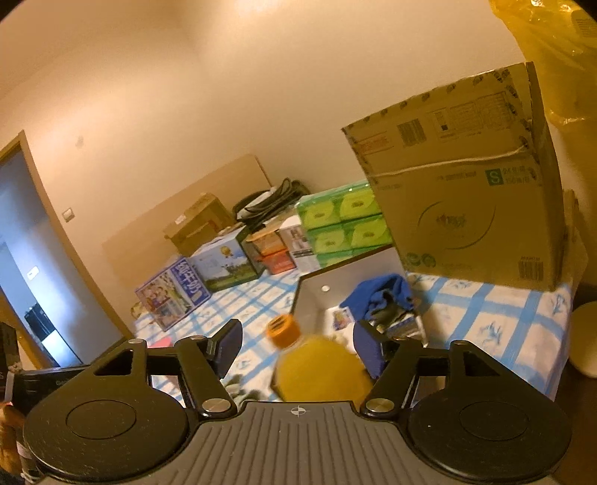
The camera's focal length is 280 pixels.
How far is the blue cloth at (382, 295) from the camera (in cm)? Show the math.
Physical span ≈ 16.3 cm
Edges: (339, 304), (410, 290)
Apparent span = sqrt((410 - 339)^2 + (304 - 290)^2) = 72 px
Distance from the camera = focal length * physical span / apparent span = 280 * 16.3 / 72 = 63.4 cm
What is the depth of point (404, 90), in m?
0.901
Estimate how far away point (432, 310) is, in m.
0.527
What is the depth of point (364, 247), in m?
0.752
